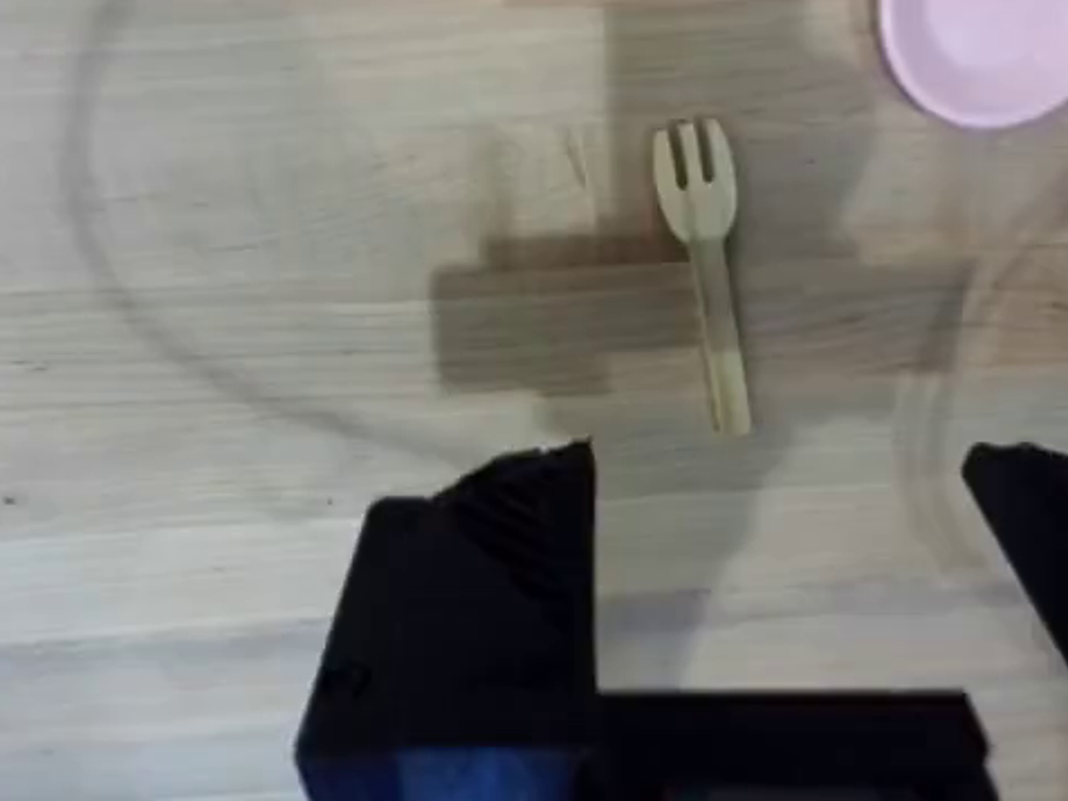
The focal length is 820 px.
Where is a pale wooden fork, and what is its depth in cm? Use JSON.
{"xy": [696, 182], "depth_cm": 26.3}
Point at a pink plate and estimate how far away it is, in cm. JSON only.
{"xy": [995, 52], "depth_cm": 25.3}
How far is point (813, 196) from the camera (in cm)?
27.1
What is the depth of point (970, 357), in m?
0.30
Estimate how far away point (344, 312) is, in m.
0.27
